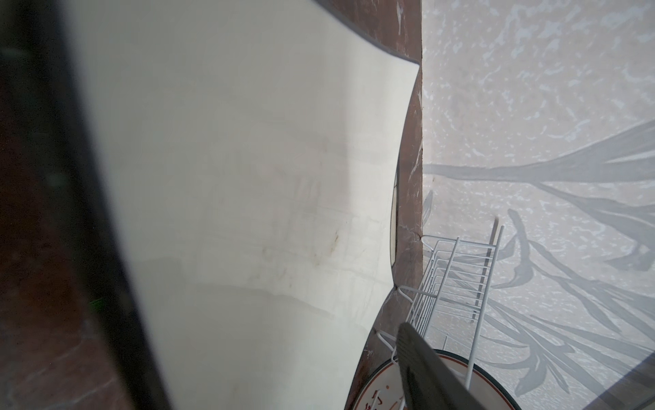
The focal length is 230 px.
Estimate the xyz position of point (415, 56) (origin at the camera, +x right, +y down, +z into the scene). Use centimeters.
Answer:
(10.3, -15.9, 26.5)

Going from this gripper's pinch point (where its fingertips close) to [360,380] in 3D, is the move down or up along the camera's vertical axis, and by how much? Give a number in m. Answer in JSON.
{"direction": "down", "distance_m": 0.167}

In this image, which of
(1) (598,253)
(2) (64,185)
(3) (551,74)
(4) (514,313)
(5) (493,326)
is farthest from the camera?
(5) (493,326)

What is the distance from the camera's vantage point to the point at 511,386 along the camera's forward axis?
0.639 meters

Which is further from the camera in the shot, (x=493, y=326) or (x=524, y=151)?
(x=493, y=326)

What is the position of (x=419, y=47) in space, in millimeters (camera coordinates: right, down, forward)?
(109, -172, 270)

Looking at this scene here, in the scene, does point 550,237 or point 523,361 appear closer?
point 550,237

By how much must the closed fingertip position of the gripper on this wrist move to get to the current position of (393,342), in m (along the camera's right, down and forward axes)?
(0.115, 0.168, 0.294)

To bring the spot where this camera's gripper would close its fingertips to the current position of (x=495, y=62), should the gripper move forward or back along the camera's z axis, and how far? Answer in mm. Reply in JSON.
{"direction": "forward", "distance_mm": 183}

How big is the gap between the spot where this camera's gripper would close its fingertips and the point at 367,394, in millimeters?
295

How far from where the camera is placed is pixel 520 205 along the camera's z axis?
356 mm

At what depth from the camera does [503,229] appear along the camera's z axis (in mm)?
390

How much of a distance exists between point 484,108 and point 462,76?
5.0 cm

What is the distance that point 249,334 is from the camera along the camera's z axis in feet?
0.284

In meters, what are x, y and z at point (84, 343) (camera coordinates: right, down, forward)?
(-0.085, 0.046, 0.080)

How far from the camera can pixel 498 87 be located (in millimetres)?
289

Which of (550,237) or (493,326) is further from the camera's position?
(493,326)

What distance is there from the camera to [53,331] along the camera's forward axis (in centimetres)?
7.4

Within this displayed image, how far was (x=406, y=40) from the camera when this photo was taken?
241 millimetres

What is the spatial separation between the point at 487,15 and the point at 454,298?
1.725 feet

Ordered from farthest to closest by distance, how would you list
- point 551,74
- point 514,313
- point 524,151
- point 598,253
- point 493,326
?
point 493,326, point 514,313, point 598,253, point 524,151, point 551,74

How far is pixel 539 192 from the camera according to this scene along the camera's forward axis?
33.0 cm

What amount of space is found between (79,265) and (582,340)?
2.294ft

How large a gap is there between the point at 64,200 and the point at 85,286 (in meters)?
0.028

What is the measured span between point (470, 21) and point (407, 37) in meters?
0.096

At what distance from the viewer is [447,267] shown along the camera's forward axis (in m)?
0.507

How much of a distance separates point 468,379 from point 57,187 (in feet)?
1.088
